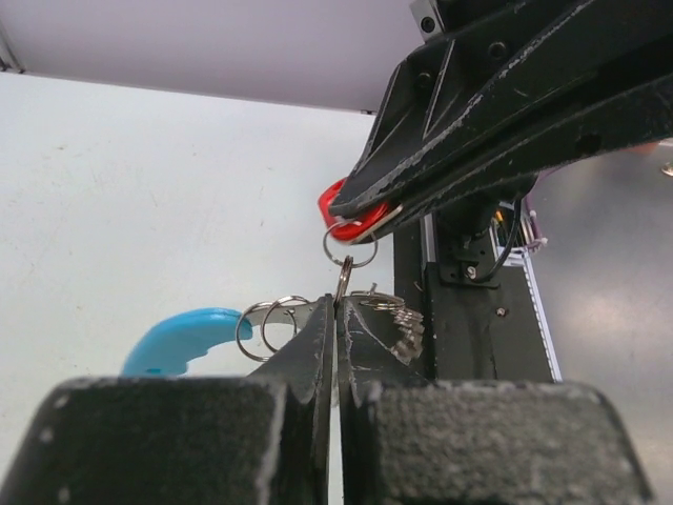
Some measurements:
**Question:** Please identify which of the spot at pixel (593, 365) and the spot at pixel (462, 193) is nearest the camera.
**Answer:** The spot at pixel (462, 193), I think.

**Question:** What is the depth value of the spot at pixel (122, 48) in inches?
**Answer:** That's 27.8 inches.

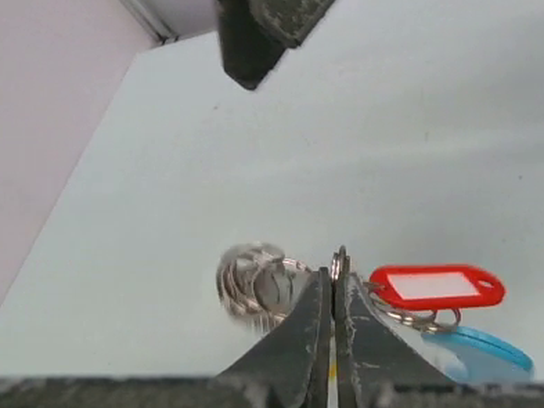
**Question:** Please identify which of the spot at pixel (359, 259) and the spot at pixel (278, 375) is nearest the camera.
**Answer:** The spot at pixel (278, 375), I think.

**Question:** What is the depth value of the spot at pixel (429, 91) in inches?
**Answer:** That's 21.6 inches.

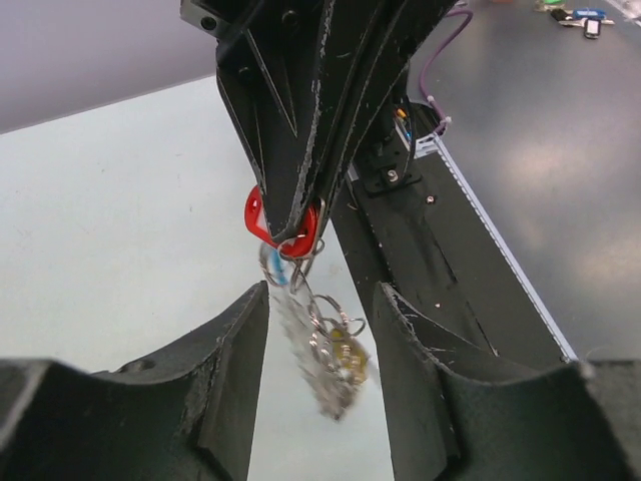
**Question:** Please identify which of the spot at pixel (81, 268) and the spot at pixel (423, 435) is nearest the camera.
**Answer:** The spot at pixel (423, 435), I think.

**Question:** What is the depth value of the spot at pixel (253, 218) in inches?
**Answer:** That's 6.4 inches.

